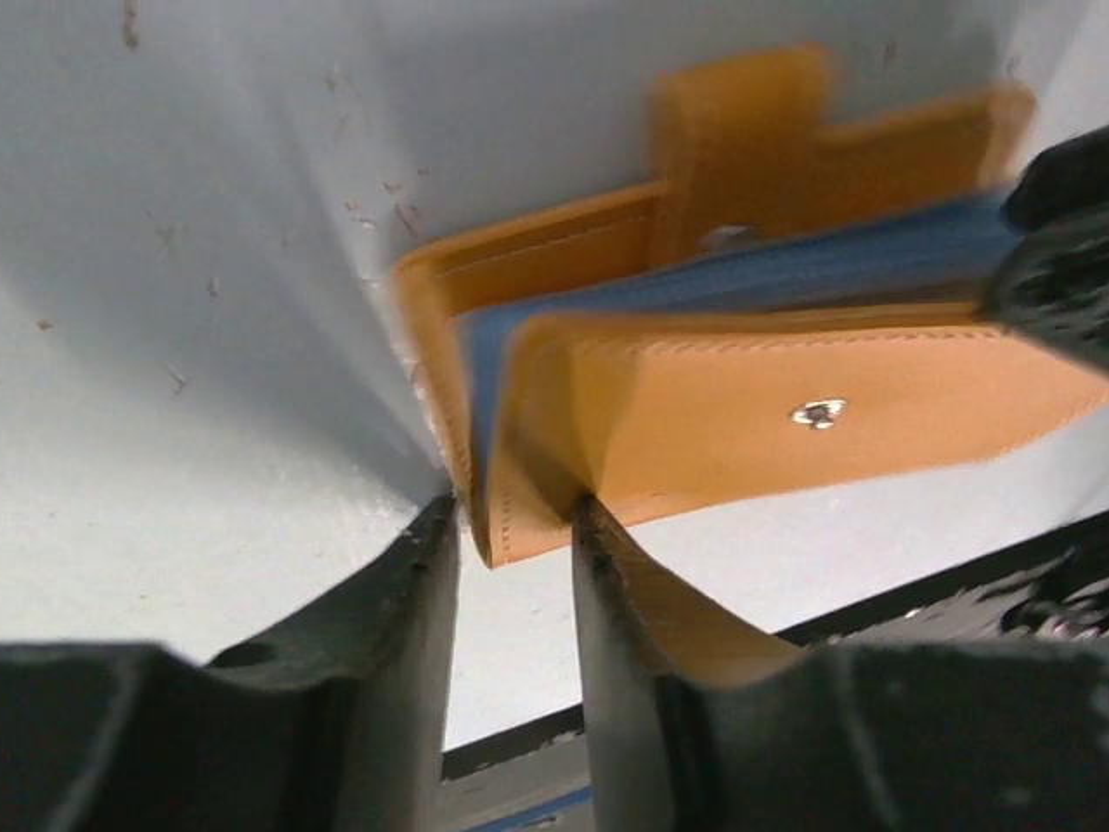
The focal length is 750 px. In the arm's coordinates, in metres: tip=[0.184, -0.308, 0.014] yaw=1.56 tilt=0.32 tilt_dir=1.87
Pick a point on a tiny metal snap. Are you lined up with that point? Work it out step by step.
Tiny metal snap: at (818, 409)
Where the gripper would land: (512, 512)
Offset right in the image ≈ 0.054 m
Offset up in the image ≈ 0.027 m
Image right, in the arm's axes = (cos(yaw), sin(yaw)) = (cos(1.56), sin(1.56)) = (0.011, 1.000)
Image up, in the arm's axes = (-sin(yaw), cos(yaw)) = (-1.000, 0.011)
Move = offset right * image right + offset up * image up = 0.054 * (0.011, 1.000) + 0.027 * (-1.000, 0.011) = (-0.026, 0.054) m
Target = tip + move = (0.184, -0.308) + (-0.026, 0.054) = (0.158, -0.254) m
Distance to move = sqrt((-0.026)^2 + 0.054^2) = 0.060 m
Lined up (within 0.02 m)? 0.060 >= 0.02, so no
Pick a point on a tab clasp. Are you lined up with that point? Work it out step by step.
Tab clasp: at (739, 130)
Where the gripper would land: (512, 512)
Offset right in the image ≈ 0.034 m
Offset up in the image ≈ 0.074 m
Image right, in the arm's axes = (cos(yaw), sin(yaw)) = (cos(1.56), sin(1.56)) = (0.011, 1.000)
Image up, in the arm's axes = (-sin(yaw), cos(yaw)) = (-1.000, 0.011)
Move = offset right * image right + offset up * image up = 0.034 * (0.011, 1.000) + 0.074 * (-1.000, 0.011) = (-0.074, 0.035) m
Target = tip + move = (0.184, -0.308) + (-0.074, 0.035) = (0.110, -0.273) m
Distance to move = sqrt((-0.074)^2 + 0.035^2) = 0.082 m
Lined up (within 0.02 m)? 0.082 >= 0.02, so no
